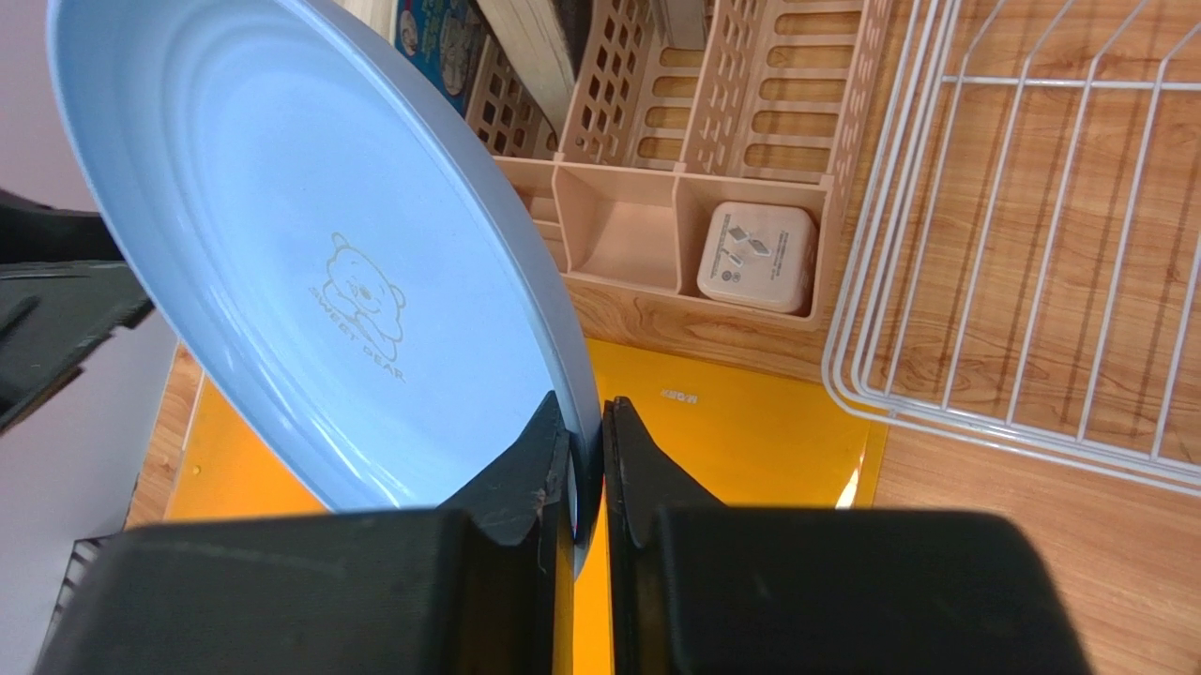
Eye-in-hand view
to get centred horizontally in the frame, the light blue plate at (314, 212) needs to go right.
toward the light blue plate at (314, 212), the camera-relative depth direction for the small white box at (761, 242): closer
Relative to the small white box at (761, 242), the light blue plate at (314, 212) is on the left in the image.
